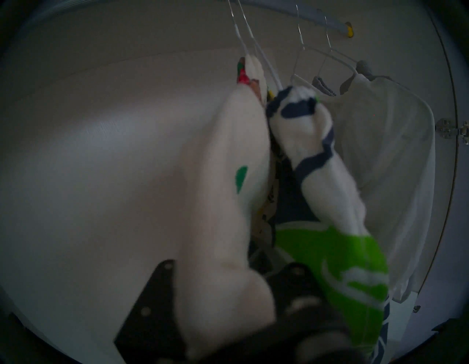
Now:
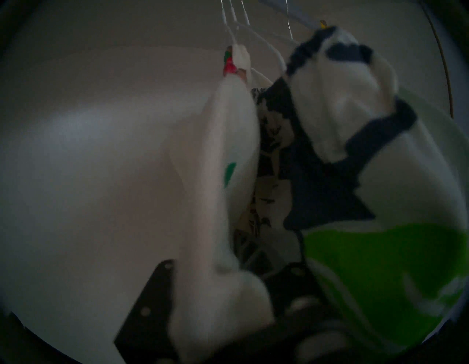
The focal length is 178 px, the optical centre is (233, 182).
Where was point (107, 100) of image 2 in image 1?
[186, 97]
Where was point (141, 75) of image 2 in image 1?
[208, 76]
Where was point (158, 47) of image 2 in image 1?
[217, 51]
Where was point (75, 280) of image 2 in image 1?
[162, 242]
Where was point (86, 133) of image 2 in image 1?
[173, 123]
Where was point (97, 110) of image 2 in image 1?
[179, 105]
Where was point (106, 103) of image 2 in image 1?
[186, 100]
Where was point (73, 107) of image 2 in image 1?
[160, 103]
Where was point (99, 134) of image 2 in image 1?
[183, 124]
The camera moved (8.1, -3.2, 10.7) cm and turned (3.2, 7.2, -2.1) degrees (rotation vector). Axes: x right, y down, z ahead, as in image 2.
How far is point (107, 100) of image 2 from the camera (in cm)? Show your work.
Match in image 1: (186, 97)
Lens distortion: too large to triangulate
Estimated depth ≈ 30.3 cm
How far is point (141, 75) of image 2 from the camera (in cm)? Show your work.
Match in image 1: (208, 76)
Lens distortion: too large to triangulate
Estimated depth ≈ 34.1 cm
